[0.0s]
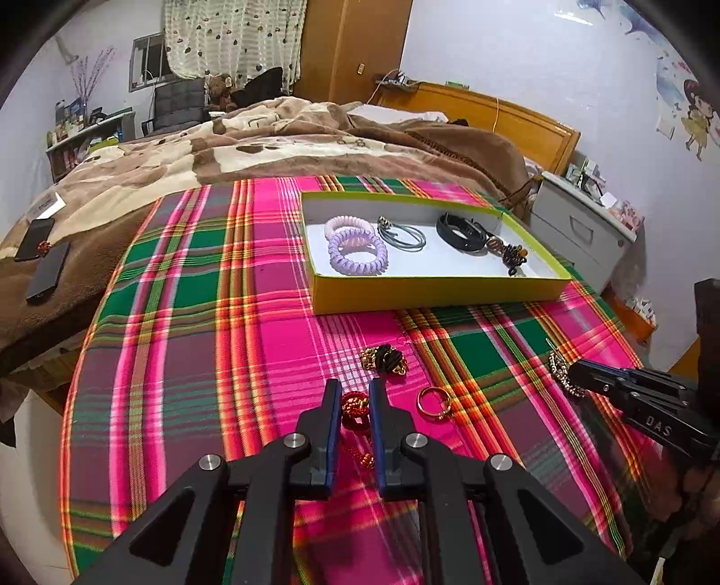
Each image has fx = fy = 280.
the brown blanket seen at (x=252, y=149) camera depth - 64 cm
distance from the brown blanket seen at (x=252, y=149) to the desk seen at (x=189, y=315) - 69 cm
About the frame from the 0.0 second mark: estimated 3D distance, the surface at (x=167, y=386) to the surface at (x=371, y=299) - 15 cm
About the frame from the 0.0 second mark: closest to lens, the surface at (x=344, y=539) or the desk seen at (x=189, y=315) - the surface at (x=344, y=539)
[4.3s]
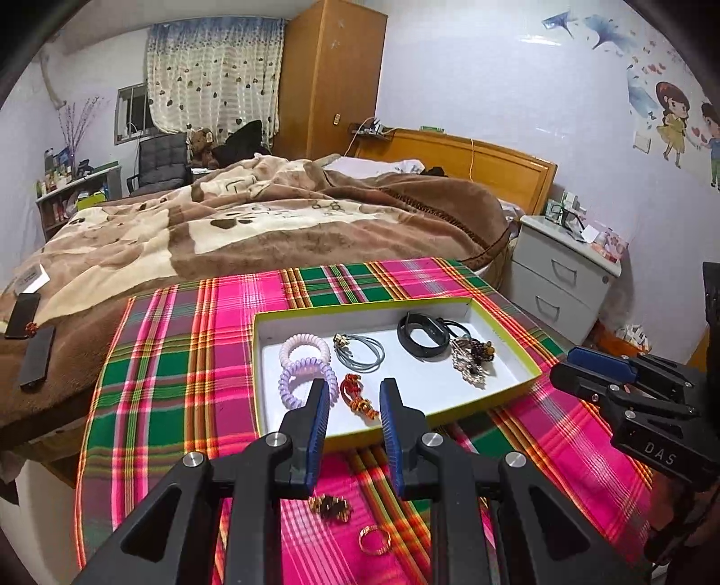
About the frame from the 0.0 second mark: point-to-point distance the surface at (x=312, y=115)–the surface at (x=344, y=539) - 139 cm
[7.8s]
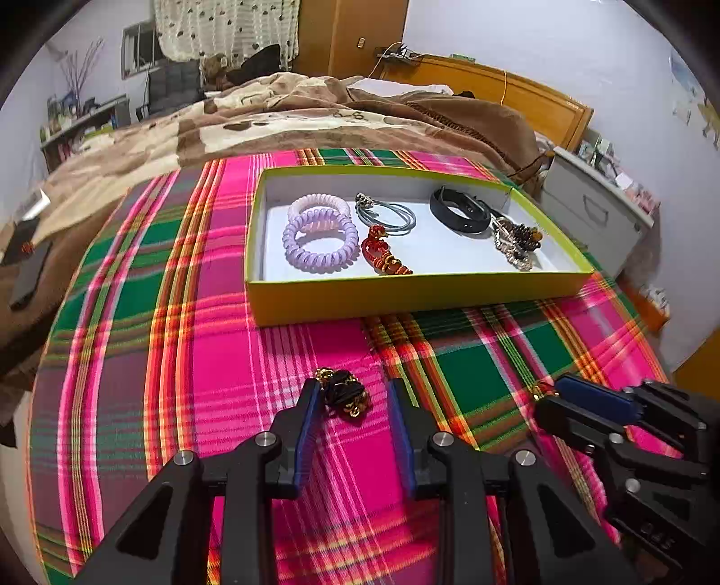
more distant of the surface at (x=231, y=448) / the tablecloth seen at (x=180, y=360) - the tablecloth seen at (x=180, y=360)
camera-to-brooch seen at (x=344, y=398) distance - 12 cm
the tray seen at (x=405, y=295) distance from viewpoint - 15 cm
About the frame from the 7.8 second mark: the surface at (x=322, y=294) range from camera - 13 cm
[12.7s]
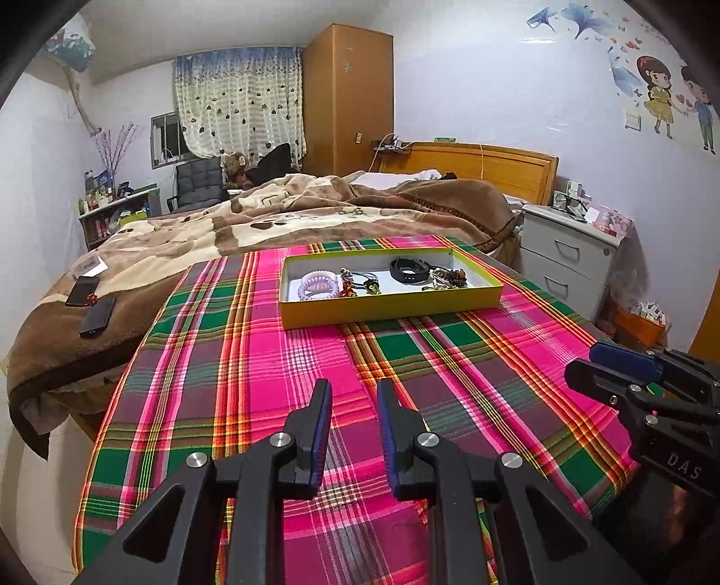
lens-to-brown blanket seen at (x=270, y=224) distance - 88 cm
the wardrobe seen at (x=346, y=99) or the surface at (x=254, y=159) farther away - the surface at (x=254, y=159)
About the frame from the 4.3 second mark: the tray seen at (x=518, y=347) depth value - 28 cm
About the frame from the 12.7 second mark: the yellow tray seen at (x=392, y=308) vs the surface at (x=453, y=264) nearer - the yellow tray seen at (x=392, y=308)
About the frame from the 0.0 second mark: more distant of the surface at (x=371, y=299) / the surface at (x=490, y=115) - the surface at (x=490, y=115)
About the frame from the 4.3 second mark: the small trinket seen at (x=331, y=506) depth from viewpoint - 15 cm
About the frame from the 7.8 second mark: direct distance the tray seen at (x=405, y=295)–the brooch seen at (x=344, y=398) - 6 cm
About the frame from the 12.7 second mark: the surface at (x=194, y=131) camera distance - 180 cm
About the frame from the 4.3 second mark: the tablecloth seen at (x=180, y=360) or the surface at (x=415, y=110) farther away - the surface at (x=415, y=110)
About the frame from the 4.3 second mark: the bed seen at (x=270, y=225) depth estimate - 71 cm
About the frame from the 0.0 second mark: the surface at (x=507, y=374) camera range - 18 cm
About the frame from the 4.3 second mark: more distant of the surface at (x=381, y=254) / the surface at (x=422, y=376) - the surface at (x=381, y=254)
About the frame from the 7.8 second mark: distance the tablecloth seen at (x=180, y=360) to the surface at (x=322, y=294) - 9 cm
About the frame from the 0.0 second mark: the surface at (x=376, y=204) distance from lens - 30 cm
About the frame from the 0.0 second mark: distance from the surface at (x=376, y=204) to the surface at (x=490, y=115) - 140 cm
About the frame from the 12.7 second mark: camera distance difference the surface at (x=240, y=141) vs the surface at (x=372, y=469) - 193 cm
